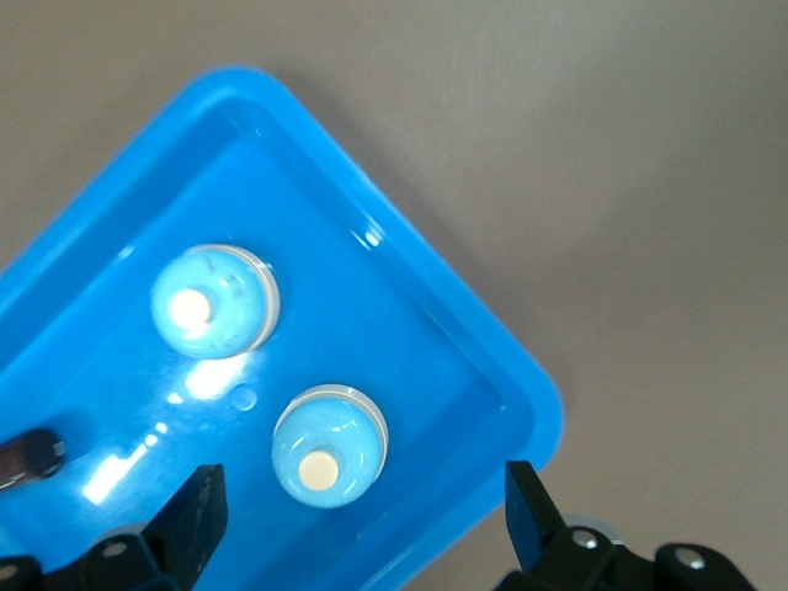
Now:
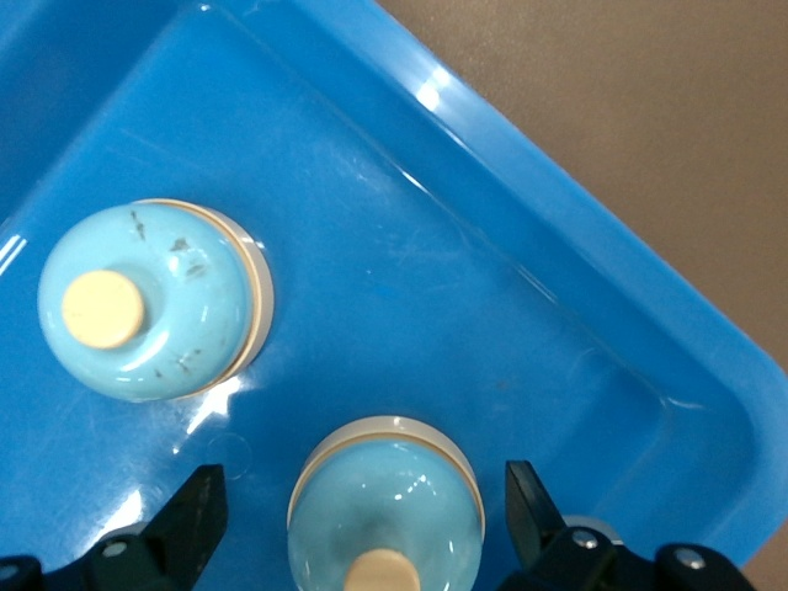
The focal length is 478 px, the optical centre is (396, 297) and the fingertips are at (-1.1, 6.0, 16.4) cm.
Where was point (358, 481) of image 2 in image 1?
[315, 417]
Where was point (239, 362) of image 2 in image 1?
[256, 344]
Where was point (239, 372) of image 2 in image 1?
[255, 349]
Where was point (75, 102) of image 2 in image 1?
[177, 183]
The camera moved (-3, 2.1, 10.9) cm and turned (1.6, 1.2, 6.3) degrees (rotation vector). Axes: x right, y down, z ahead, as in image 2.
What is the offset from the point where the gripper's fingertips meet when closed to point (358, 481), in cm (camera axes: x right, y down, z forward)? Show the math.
In image 1: (315, 417)
Lens distortion: small
Without the rotation = (315, 417) rotated by (-1.6, -1.2, -6.3) degrees = (319, 441)
Shift in y = 441 - 481 = -40 px
Pixels from centre = 441 - 297 = 144 px
Depth = (focal length * move down - pixels from centre * move ahead) / shift = (478 * 2.1 - 144 * 10.9) / (-40) = (1003.8 - 1569.6) / (-40) = -565.8 / (-40) = 14.1 cm
Right of the camera = (x - centre x) * depth / focal length = (358 - 396) * 14.1 / 478 = -1.1 cm
Down from the camera = (y - centre y) * depth / focal length = (481 - 297) * 14.1 / 478 = 5.4 cm
From the fingertips = (right, down, depth) - fingertips = (-1.1, 5.4, 14.1) - (-1.1, 6.0, 16.4) = (0.0, -0.6, -2.3) cm
Would the fingertips close on that exact spot? yes
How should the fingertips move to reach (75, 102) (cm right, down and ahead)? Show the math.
In image 1: (177, 183)
Lens distortion: small
Without the rotation = (177, 183) rotated by (-1.6, -1.2, -6.3) degrees = (155, 221)
Shift in y = 221 - 102 = 119 px
Pixels from centre = 221 - 297 = -76 px
Depth = (focal length * move down - pixels from centre * move ahead) / shift = (478 * 2.1 - (-76) * 10.9) / 119 = (1003.8 - (-828.4)) / 119 = 1832.2 / 119 = 15.4 cm
Right of the camera: about -10.5 cm
Down from the camera: about -6.4 cm
From the fingertips = (right, down, depth) - fingertips = (-10.5, -6.4, 15.4) - (-1.1, 6.0, 16.4) = (-9.4, -12.4, -1.0) cm
Would the fingertips close on that exact spot? no
